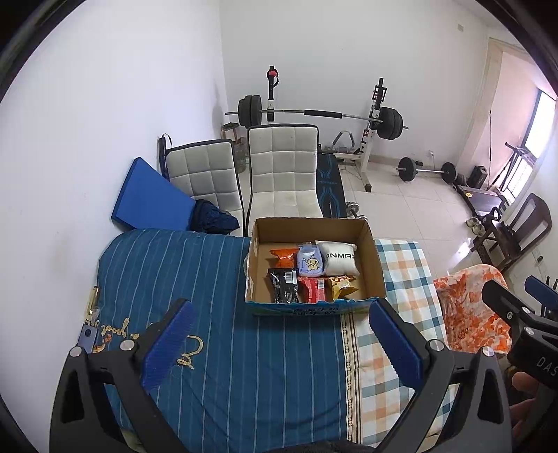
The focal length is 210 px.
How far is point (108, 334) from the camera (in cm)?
44.9
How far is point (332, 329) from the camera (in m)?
0.518
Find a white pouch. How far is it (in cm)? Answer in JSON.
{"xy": [338, 255], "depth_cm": 58.6}
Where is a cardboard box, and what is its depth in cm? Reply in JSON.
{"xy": [272, 233], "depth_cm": 65.6}
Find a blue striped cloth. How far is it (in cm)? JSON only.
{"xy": [253, 383], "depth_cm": 43.0}
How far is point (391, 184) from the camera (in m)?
2.077
